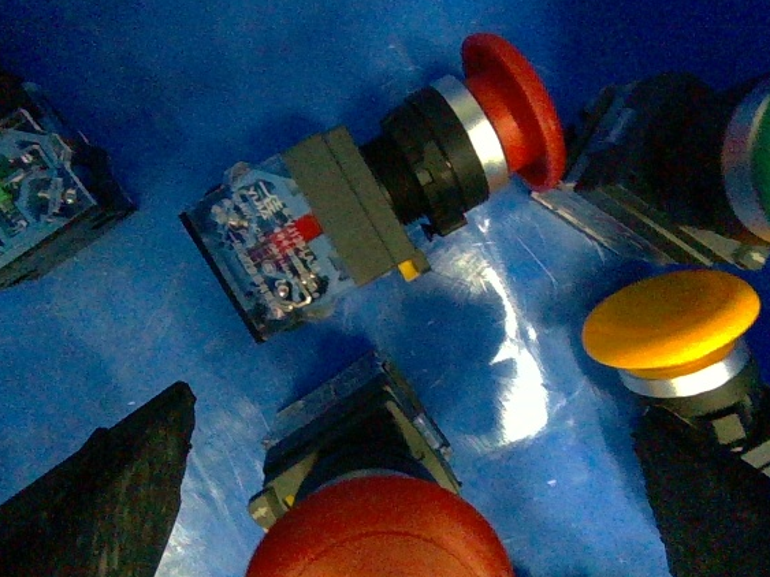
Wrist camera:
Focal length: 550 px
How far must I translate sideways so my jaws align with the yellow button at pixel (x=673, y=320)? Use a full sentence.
The side-to-side move that centers the gripper on the yellow button at pixel (x=673, y=320) is 6 centimetres right.
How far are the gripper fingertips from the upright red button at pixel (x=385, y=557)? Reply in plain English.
Straight-line range from the fingertips to the upright red button at pixel (x=385, y=557): 4 centimetres.
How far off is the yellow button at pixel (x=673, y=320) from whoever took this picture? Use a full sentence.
The z-distance from the camera to the yellow button at pixel (x=673, y=320) is 12 centimetres.
